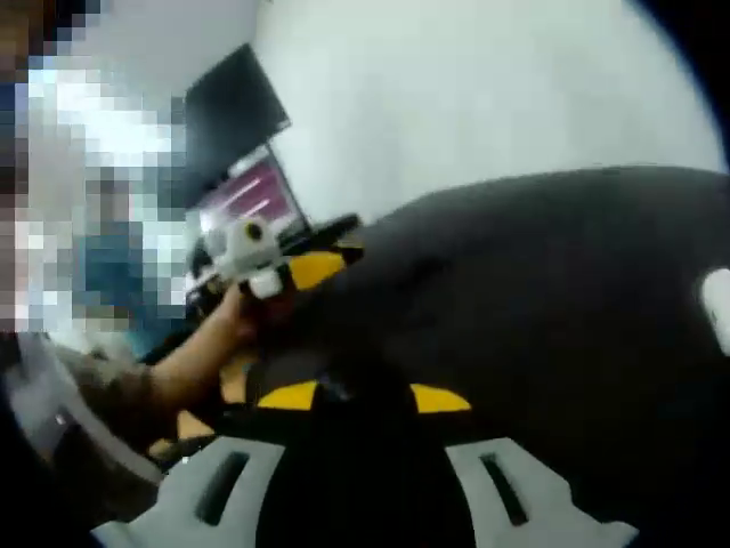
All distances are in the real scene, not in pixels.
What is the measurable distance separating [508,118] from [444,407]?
0.650m

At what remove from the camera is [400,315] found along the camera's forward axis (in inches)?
7.99

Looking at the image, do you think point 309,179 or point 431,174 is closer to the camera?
point 431,174

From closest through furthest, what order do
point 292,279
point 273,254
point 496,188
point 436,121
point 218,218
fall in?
point 292,279 → point 273,254 → point 496,188 → point 436,121 → point 218,218

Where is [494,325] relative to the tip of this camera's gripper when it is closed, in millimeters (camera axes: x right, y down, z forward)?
(71, -23, 10)

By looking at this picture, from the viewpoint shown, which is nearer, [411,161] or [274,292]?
[274,292]

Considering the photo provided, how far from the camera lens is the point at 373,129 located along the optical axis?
0.857 meters

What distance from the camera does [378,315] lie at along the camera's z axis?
222 mm

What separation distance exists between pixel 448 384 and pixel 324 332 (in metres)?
0.151

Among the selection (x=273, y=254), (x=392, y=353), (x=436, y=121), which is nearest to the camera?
(x=392, y=353)

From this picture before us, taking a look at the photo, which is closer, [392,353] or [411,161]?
[392,353]

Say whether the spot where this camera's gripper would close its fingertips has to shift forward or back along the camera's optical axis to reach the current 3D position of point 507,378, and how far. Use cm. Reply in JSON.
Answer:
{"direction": "back", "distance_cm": 2.9}

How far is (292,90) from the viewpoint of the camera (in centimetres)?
106.3

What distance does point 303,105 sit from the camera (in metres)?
1.087

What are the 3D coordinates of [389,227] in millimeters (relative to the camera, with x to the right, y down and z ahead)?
(55, -111, 557)

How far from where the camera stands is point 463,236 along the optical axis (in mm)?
299

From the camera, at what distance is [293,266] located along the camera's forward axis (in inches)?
8.19

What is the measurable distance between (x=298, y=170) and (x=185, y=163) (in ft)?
3.810

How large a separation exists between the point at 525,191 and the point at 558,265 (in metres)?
0.298

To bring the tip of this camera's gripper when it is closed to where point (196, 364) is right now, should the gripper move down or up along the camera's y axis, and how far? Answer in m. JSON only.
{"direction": "down", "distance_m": 0.055}

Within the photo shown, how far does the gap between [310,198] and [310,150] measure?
0.496 meters

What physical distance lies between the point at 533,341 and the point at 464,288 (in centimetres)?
8.9

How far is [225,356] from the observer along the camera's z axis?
0.255 metres

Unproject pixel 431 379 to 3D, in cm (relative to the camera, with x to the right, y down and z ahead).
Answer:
(3.8, 6.0, 12.5)

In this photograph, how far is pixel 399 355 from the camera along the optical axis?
0.158 m

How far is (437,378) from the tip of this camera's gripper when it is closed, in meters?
0.030

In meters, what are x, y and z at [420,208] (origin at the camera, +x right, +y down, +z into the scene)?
(0.145, -0.177, 0.615)
